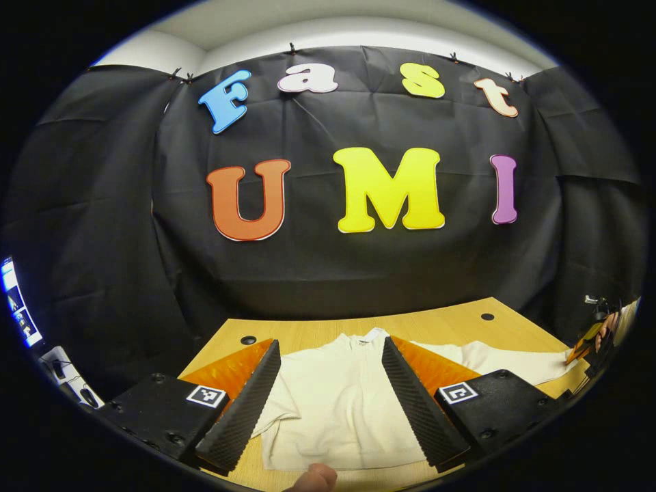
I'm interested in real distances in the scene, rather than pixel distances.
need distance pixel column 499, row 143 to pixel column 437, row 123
Around 29.5 cm, point to point.
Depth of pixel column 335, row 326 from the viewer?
Pixel column 335, row 326 sits about 69.4 cm away.
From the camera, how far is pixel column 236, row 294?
Approximately 74.3 cm.
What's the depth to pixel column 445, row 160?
Maybe 61.8 cm.
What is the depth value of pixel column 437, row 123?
It's roughly 60.1 cm from the lens.
